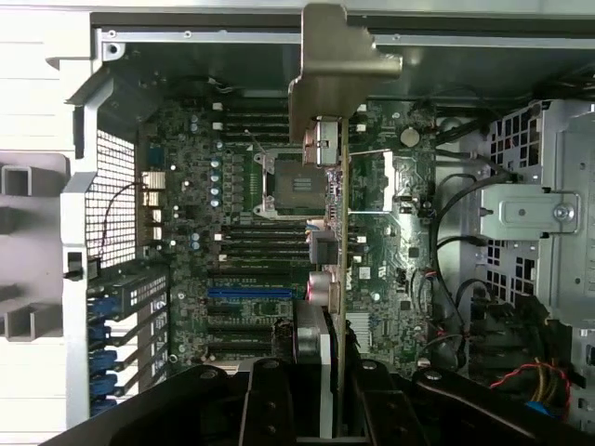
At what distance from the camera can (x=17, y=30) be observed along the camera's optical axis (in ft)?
1.323

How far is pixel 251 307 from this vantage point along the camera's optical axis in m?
0.396

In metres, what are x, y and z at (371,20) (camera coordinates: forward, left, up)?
(0.238, -0.049, 0.136)

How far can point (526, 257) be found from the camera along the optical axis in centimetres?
33.3

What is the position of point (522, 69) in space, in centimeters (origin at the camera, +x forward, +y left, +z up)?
(29.0, -18.1, 12.7)

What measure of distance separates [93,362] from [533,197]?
0.377 m

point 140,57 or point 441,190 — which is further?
point 441,190

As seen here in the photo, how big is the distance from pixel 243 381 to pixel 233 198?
0.980 feet

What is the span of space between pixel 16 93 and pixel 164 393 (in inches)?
18.29

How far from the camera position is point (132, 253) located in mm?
348

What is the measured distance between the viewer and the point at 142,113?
0.326 m

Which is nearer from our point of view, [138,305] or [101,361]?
[101,361]

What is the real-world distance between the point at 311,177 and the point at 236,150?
85 mm

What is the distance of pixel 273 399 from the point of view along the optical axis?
3.41 inches

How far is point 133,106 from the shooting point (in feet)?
0.995

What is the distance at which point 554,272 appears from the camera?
0.316m

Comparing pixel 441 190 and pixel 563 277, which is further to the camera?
pixel 441 190
